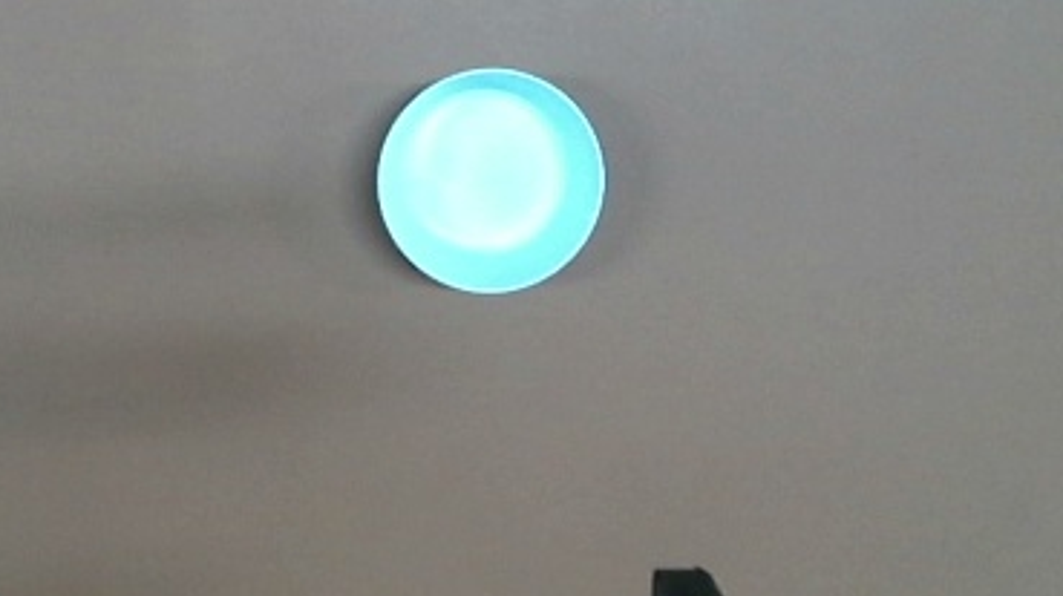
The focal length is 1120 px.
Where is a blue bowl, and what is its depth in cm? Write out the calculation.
Pixel: (491, 159)
Opposite edges: (378, 181), (603, 181)
Size in the image = 603 - 378 = 225 px
Physical size: about 12.2 cm
Depth = focal length * physical size / size in the image = 1120 * 12.2 / 225 = 60.7 cm
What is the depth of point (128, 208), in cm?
62.9
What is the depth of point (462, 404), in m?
0.65
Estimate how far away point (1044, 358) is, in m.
0.65
